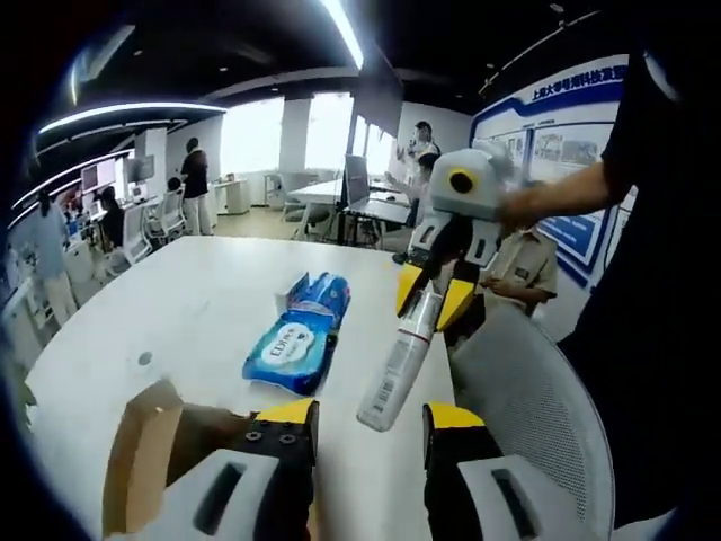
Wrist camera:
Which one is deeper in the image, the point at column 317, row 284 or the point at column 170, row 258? point at column 170, row 258
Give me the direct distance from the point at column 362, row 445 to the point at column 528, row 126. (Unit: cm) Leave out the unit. 286.3
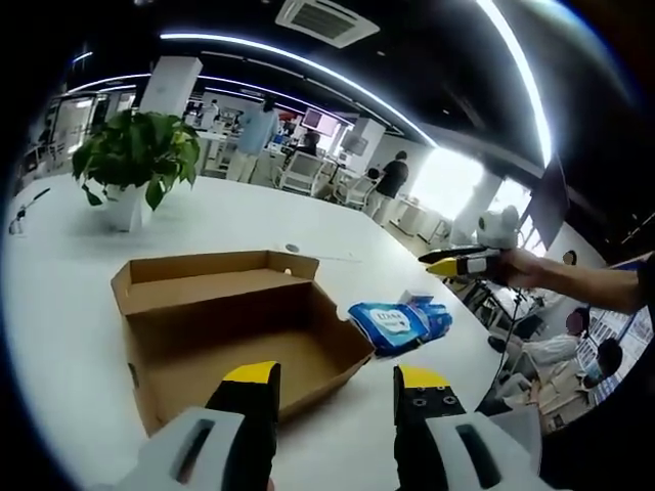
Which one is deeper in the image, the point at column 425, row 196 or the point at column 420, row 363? point at column 425, row 196
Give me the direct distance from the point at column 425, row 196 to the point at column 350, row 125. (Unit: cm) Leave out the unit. 274.5
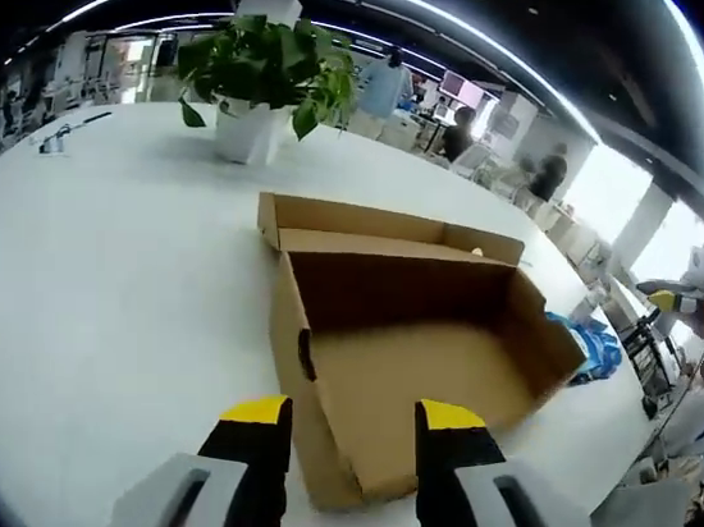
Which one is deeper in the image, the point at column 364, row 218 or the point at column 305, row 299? point at column 364, row 218
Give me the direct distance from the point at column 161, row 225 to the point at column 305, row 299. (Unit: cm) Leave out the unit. 21.3
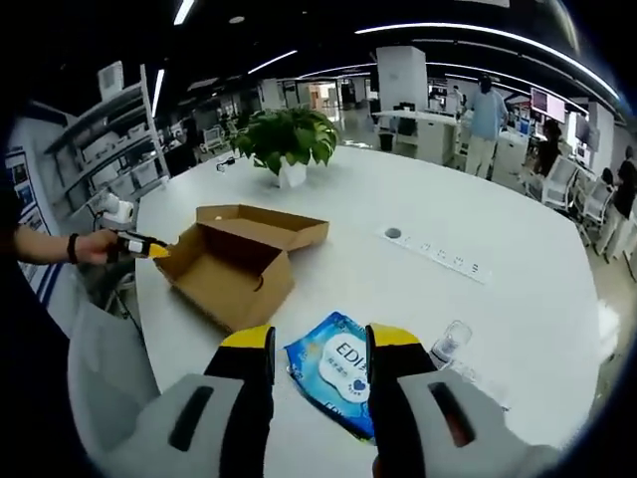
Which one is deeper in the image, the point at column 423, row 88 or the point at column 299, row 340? point at column 423, row 88
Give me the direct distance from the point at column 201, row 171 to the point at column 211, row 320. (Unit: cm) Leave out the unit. 128.4
